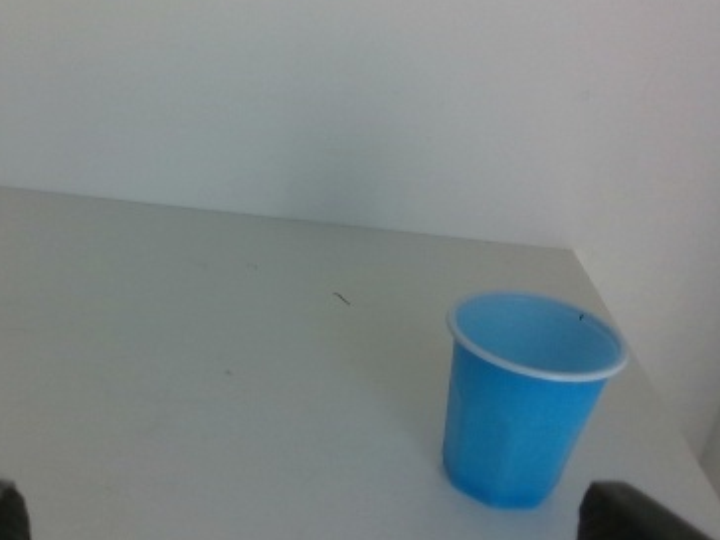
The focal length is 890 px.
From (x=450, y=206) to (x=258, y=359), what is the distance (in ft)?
0.799

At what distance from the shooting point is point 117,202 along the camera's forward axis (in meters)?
0.632

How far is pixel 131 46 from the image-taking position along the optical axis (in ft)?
1.966

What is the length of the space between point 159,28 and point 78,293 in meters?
0.200

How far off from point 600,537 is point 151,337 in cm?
38.6

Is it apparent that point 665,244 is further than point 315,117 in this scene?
Yes

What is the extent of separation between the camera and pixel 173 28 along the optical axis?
596mm

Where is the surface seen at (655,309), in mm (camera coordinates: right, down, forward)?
(221, 30, 707)

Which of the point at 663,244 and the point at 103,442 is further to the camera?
the point at 663,244

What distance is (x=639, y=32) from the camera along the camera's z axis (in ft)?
2.005

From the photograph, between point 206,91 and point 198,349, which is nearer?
point 198,349

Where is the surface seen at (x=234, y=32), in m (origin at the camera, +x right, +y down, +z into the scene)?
(-0.084, -0.159, 0.599)

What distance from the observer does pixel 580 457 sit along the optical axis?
1.425 feet

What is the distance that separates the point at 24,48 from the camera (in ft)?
1.956

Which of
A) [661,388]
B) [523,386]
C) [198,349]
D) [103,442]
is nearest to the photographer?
[523,386]

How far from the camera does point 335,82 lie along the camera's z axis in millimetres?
618

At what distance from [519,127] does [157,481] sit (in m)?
0.381

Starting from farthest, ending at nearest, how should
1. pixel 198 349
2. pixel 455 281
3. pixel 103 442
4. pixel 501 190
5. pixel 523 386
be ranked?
pixel 501 190 > pixel 455 281 > pixel 198 349 > pixel 103 442 > pixel 523 386

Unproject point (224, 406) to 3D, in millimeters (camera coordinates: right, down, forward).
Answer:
(-65, 66, 428)

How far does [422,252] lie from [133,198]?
8.42 inches

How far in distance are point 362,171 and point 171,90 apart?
5.78 inches

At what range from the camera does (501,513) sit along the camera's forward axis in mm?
387

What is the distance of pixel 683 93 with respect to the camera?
0.631m
